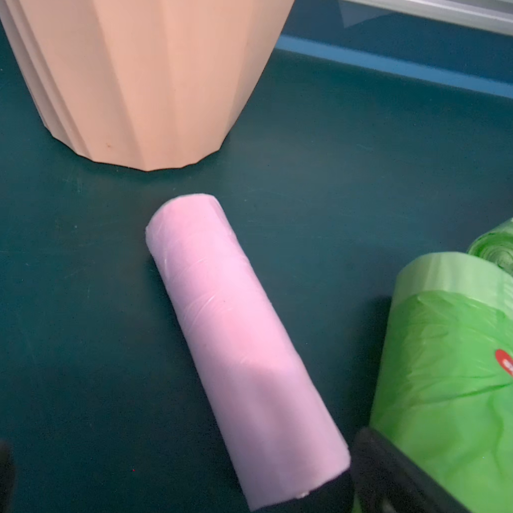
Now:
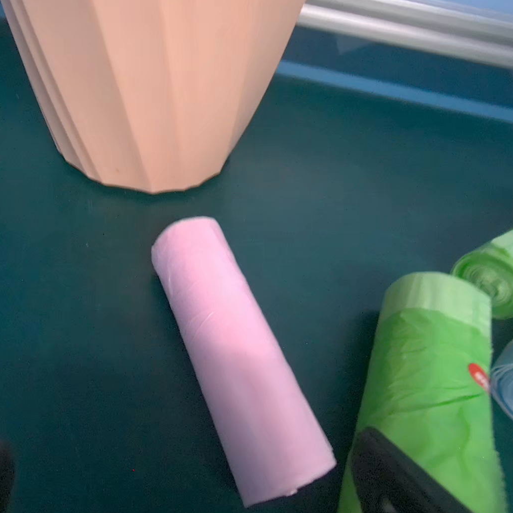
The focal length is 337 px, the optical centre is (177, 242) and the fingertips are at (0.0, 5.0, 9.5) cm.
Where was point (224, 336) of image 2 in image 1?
[225, 321]
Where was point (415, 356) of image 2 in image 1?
[437, 342]
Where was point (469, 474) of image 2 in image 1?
[505, 473]
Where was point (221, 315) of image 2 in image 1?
[222, 299]
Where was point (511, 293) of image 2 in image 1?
out of view
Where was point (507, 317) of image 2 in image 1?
out of view
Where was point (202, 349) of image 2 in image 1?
[202, 337]
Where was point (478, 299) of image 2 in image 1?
[502, 280]
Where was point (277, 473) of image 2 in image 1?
[286, 474]
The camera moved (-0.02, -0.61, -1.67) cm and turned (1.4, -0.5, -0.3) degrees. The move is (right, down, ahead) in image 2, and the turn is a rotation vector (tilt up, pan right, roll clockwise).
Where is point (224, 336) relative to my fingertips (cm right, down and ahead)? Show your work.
Match in image 1: (225, 321)
Lens distortion: small
Without the rotation = (225, 321) rotated by (-1.4, 0.5, 0.3) degrees = (228, 330)
Parallax in y = 330 - 336 = -6 px, too small to triangulate
Estimated depth ≈ 15.8 cm
Right of the camera ≈ 2.2 cm
Down from the camera ≈ 4.1 cm
Offset = (right, down, depth) - fingertips = (2.2, 4.1, 15.8) - (0.0, 5.0, 9.5) = (2.2, -0.9, 6.3) cm
Would the fingertips close on that exact spot? no
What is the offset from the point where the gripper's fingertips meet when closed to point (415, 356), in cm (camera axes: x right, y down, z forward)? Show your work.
Match in image 1: (437, 342)
Lens distortion: small
Without the rotation = (437, 342) rotated by (-1.4, 0.5, 0.3) degrees = (443, 353)
Parallax in x = 443 - 415 = 28 px
Pixels from centre = 443 - 177 = 266 px
Depth = (focal length * move right - pixels from centre * move ahead) / parallax = (337 * (-0.02) - 266 * (-1.67)) / 28 = (-6.74 - (-444.22)) / 28 = 437.48 / 28 = 15.6 cm
Right of the camera ≈ 11.1 cm
Down from the camera ≈ 4.9 cm
Offset = (right, down, depth) - fingertips = (11.1, 4.9, 15.6) - (0.0, 5.0, 9.5) = (11.1, -0.1, 6.1) cm
Would the fingertips close on that exact spot? no
